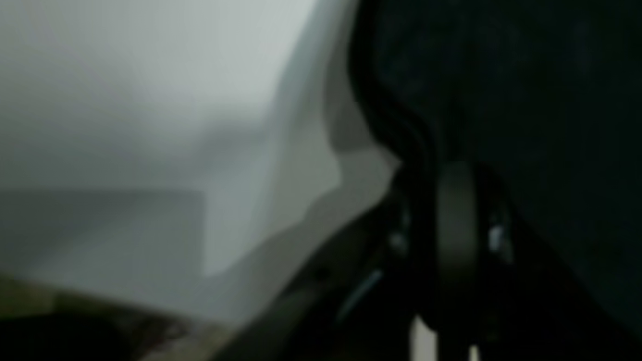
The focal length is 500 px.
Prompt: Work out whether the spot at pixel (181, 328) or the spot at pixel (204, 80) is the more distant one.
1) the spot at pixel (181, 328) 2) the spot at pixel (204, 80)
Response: 1

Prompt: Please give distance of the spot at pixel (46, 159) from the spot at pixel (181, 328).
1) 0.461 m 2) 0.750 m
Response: 2

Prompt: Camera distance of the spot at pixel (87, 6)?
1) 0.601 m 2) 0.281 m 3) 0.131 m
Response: 3

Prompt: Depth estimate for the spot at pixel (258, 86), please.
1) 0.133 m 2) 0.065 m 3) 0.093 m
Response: 1

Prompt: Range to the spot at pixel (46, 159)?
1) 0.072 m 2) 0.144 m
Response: 2

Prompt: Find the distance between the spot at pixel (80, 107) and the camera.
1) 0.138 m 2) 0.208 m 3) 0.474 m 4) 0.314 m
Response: 1

